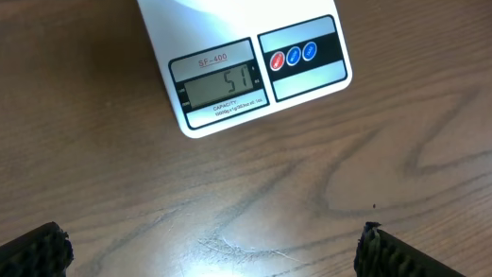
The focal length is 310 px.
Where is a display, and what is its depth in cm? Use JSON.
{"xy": [228, 83], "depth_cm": 23.9}
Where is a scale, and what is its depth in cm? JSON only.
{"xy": [245, 28], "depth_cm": 23.7}
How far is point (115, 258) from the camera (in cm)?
23.9
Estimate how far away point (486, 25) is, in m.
0.297
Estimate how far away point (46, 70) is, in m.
0.236
